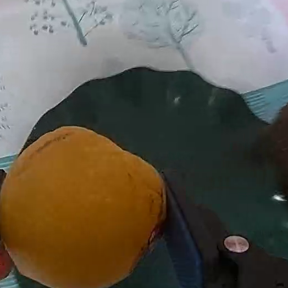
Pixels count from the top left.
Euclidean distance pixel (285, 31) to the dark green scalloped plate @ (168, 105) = 22 cm
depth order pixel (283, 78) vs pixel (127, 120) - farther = pixel (283, 78)
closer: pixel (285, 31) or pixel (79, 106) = pixel (79, 106)
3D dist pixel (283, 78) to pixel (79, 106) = 24 cm
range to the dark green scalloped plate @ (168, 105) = 29 cm
